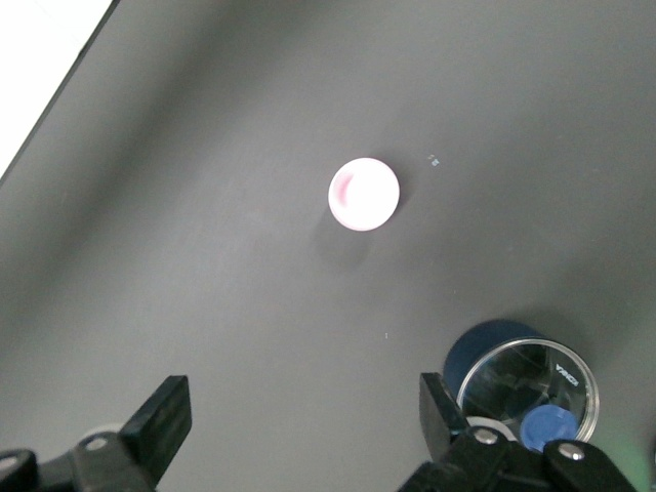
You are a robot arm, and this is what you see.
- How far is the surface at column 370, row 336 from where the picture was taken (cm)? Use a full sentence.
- The z-distance from the camera to the surface at column 370, row 336 is 54.3 centimeters.
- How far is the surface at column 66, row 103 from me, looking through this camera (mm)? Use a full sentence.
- In this image, the depth of the surface at column 66, row 103 is roughly 498 millimeters.
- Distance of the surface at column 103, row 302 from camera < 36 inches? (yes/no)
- Yes
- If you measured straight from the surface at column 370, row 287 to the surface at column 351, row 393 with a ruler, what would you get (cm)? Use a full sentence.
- The surface at column 370, row 287 and the surface at column 351, row 393 sit about 15.3 centimeters from each other.
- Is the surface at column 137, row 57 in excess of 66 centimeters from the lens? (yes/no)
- No
